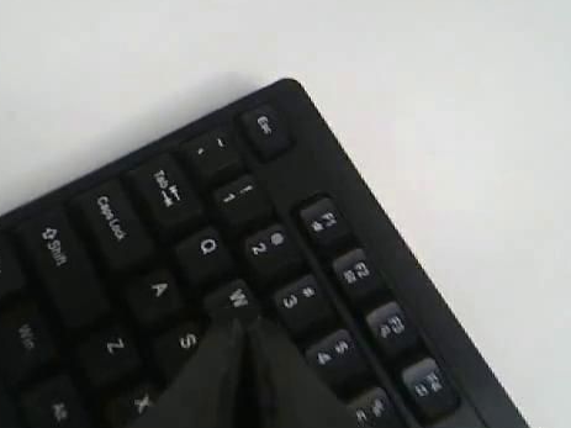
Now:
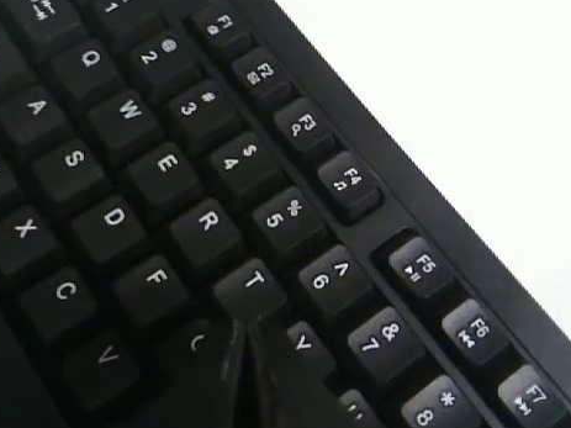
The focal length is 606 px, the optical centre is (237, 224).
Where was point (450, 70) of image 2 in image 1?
[532, 260]
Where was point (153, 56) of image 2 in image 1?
[262, 247]
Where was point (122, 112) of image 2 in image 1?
[232, 302]
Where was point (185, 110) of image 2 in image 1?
[288, 304]
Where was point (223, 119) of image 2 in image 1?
[321, 316]
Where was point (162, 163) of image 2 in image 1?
hidden
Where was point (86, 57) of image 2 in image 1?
[204, 245]
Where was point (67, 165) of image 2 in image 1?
[181, 349]
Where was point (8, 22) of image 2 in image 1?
[138, 204]
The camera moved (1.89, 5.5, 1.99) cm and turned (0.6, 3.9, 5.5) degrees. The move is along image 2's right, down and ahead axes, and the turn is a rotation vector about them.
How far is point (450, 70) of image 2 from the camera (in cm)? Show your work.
Match in image 1: (532, 260)
Lens distortion: small
With the camera's turn undone = (532, 260) rotated by (-0.6, -3.9, -5.5) degrees = (485, 240)
Parallax in y = 240 - 70 = 170 px
Pixels from centre = 240 - 224 = 16 px
Depth = (focal length * move down - pixels from centre * move ahead) / parallax = (606 * 5.5 - 16 * 1.99) / 170 = (3333 - 31.84) / 170 = 3301.16 / 170 = 19.4 cm
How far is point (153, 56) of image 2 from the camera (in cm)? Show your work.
Match in image 1: (262, 247)
Lens distortion: small
With the camera's turn undone = (262, 247) rotated by (-0.6, -3.9, -5.5) degrees = (223, 253)
Parallax in y = 253 - 56 = 197 px
Pixels from centre = 253 - 224 = 29 px
Depth = (focal length * move down - pixels from centre * move ahead) / parallax = (606 * 5.5 - 29 * 1.99) / 197 = (3333 - 57.71) / 197 = 3275.29 / 197 = 16.6 cm
